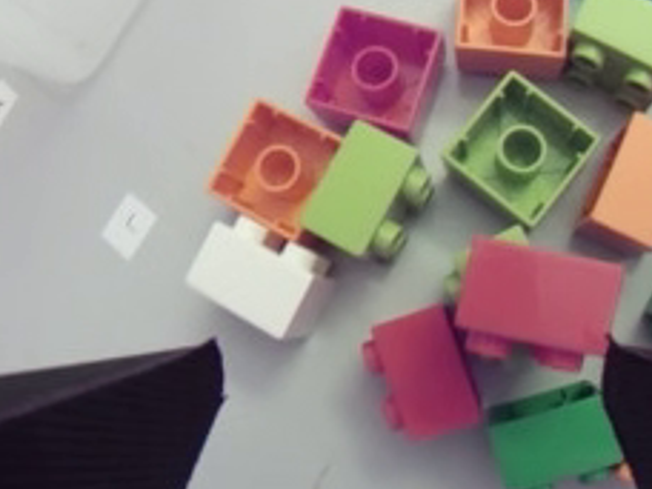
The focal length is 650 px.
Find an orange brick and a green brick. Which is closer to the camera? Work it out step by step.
Orange brick: at (650, 170), depth ≈ 15.9 cm
Green brick: at (516, 155), depth ≈ 18.5 cm
Depths: 15.9 < 18.5
Closer: orange brick
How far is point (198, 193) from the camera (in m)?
0.20
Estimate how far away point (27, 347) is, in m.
0.20
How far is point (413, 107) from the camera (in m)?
0.18
